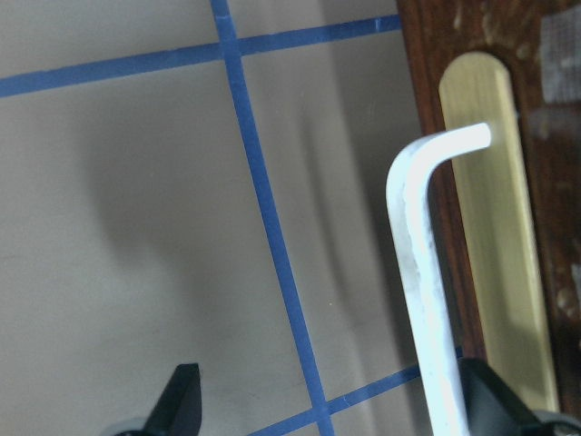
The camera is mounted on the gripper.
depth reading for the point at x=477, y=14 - 136 mm
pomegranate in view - no
